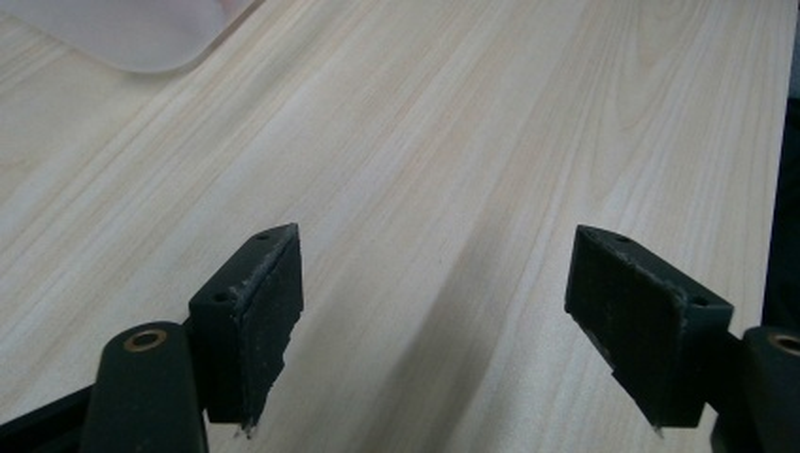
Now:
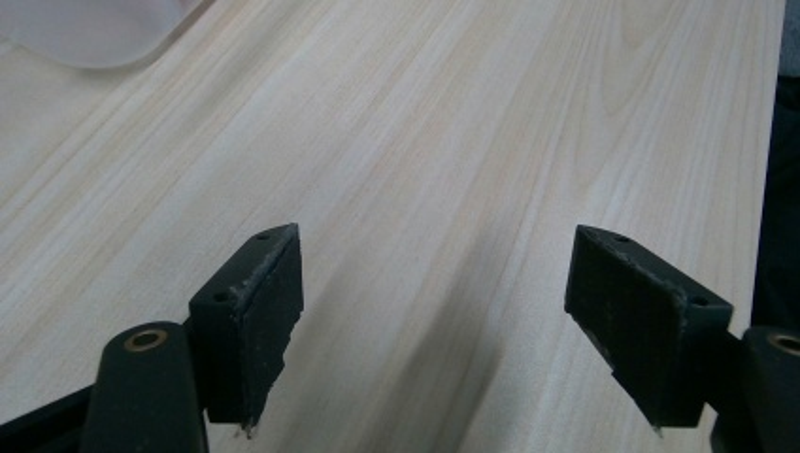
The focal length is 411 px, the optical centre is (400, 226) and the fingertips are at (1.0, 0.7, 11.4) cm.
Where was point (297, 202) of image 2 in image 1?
[326, 204]
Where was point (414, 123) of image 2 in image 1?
[438, 132]
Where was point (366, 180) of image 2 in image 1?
[393, 184]
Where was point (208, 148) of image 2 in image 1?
[245, 149]
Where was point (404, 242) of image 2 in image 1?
[428, 244]
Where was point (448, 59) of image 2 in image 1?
[471, 73]
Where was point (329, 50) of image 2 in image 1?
[359, 60]
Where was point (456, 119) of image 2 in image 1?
[478, 130]
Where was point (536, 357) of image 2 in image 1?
[552, 358]
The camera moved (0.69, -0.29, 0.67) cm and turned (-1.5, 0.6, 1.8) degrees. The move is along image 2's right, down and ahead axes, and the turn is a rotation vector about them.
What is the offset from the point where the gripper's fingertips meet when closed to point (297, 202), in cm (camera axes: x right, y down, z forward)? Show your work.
Same point in image 1: (326, 204)
Lens distortion: small
With the camera's turn undone = (326, 204) rotated by (1.5, -0.6, -1.8) degrees = (321, 196)
Disparity in x = 321 − 297 = 24 px
Pixels from centre = 321 − 400 = -79 px
Depth = (focal length × move right − pixels from centre × move ahead) ÷ disparity = (411 × 0.69 − (-79) × 0.67) ÷ 24 = (283.59 − (-52.93)) ÷ 24 = 336.52 ÷ 24 = 14.0 cm
Right of the camera = (x − centre x) × depth ÷ focal length = (297 − 400) × 14.0 ÷ 411 = -3.5 cm
Down from the camera = (y − centre y) × depth ÷ focal length = (202 − 226) × 14.0 ÷ 411 = -0.8 cm
Offset = (right, down, depth) − fingertips = (-3.5, -0.8, 14.0) − (1.0, 0.7, 11.4) = (-4.5, -1.5, 2.6) cm
Between the fingers? no
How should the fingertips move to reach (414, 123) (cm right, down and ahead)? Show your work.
Same point in image 1: (438, 132)
Lens distortion: small
With the camera's turn undone = (438, 132) rotated by (1.5, -0.6, -1.8) degrees = (431, 120)
Disparity in x = 431 − 414 = 17 px
Pixels from centre = 431 − 400 = 31 px
Depth = (focal length × move right − pixels from centre × move ahead) ÷ disparity = (411 × 0.69 − 31 × 0.67) ÷ 17 = (283.59 − 20.77) ÷ 17 = 262.82 ÷ 17 = 15.5 cm
Right of the camera = (x − centre x) × depth ÷ focal length = (414 − 400) × 15.5 ÷ 411 = 0.5 cm
Down from the camera = (y − centre y) × depth ÷ focal length = (123 − 226) × 15.5 ÷ 411 = -3.9 cm
Offset = (right, down, depth) − fingertips = (0.5, -3.9, 15.5) − (1.0, 0.7, 11.4) = (-0.5, -4.6, 4.1) cm
Between the fingers? no
